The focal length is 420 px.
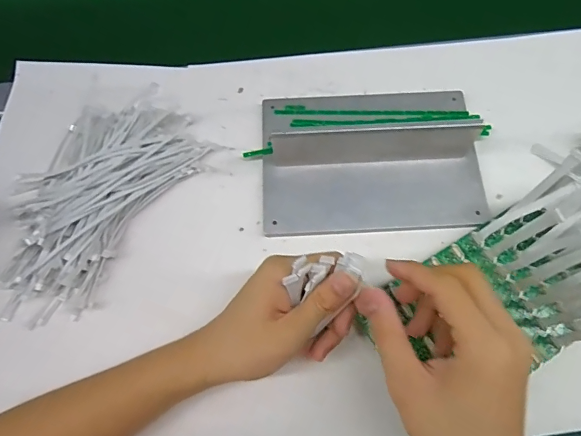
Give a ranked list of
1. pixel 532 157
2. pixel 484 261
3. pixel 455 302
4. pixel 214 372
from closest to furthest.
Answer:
pixel 455 302 < pixel 214 372 < pixel 484 261 < pixel 532 157

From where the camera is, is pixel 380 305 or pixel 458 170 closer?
pixel 380 305

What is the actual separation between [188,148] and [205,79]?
0.081 meters

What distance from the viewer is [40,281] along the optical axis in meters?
0.346

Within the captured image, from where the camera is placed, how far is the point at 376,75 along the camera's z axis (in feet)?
1.384

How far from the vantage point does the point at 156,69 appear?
418 millimetres

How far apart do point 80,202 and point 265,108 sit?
184 millimetres

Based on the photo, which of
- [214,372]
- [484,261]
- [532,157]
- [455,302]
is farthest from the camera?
[532,157]

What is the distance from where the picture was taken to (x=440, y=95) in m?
0.409

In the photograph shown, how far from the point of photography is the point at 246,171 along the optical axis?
15.30 inches

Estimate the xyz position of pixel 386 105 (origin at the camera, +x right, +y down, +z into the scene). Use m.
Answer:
(0.095, -0.112, 0.406)

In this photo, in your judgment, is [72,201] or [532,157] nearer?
[72,201]

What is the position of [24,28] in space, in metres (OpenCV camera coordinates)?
(-0.639, -0.457, 1.016)

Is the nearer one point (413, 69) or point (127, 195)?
point (127, 195)

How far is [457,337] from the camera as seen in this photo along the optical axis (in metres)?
0.230

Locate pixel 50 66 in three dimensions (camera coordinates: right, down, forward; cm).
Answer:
(-23.9, -15.2, 42.1)

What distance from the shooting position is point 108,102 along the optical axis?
1.380 feet

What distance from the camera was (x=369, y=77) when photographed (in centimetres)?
42.2

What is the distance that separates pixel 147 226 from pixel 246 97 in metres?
0.158

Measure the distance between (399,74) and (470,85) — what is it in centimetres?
7.2

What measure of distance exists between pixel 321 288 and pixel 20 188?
292 mm

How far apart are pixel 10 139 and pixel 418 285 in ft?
1.352

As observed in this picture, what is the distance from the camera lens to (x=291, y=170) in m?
0.371
